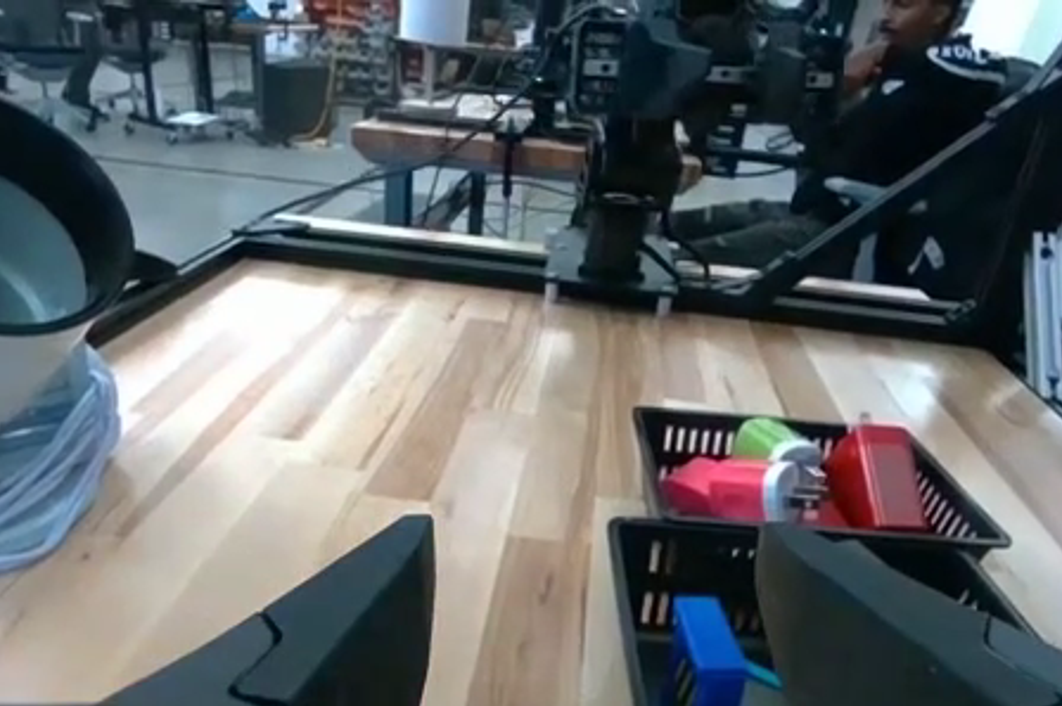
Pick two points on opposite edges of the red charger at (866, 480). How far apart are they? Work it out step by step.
Real size ≈ 4.2 cm
Opposite edges: (831, 488), (917, 470)
Size in pixels = sqrt((917 - 831)^2 + (488 - 470)^2) = 88 px
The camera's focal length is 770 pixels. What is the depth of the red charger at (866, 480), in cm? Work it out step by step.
Distance = focal length * real size / size in pixels = 770 * 4.2 / 88 = 36.8 cm
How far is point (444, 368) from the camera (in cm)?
58.8
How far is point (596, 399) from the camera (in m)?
0.56
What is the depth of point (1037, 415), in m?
0.61
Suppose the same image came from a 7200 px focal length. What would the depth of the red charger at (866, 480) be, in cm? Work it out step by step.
Distance = focal length * real size / size in pixels = 7200 * 4.2 / 88 = 343.6 cm
